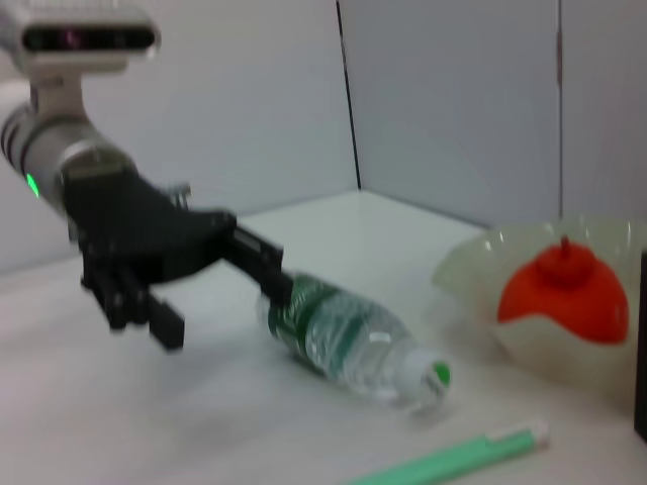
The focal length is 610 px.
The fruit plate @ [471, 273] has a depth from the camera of 48.5 cm.
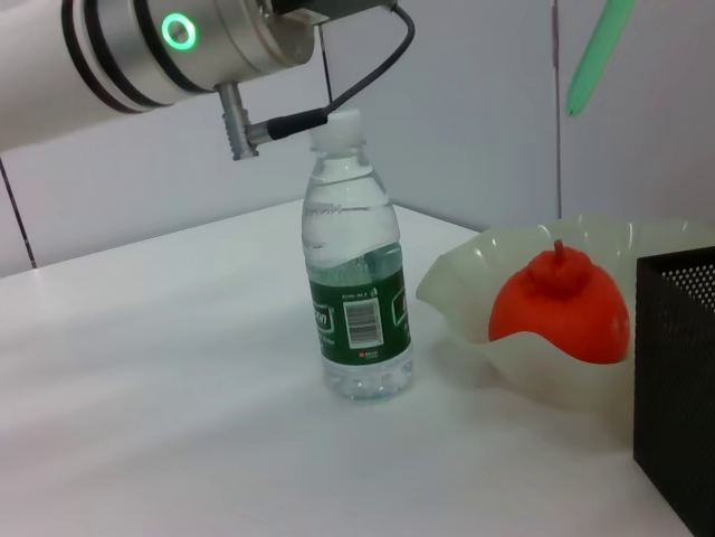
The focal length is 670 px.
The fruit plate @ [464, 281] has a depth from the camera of 48.7 cm.
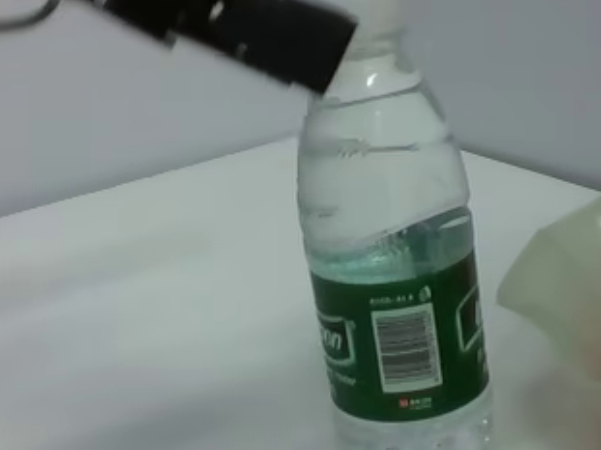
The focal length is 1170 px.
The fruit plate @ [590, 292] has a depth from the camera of 47.2 cm.
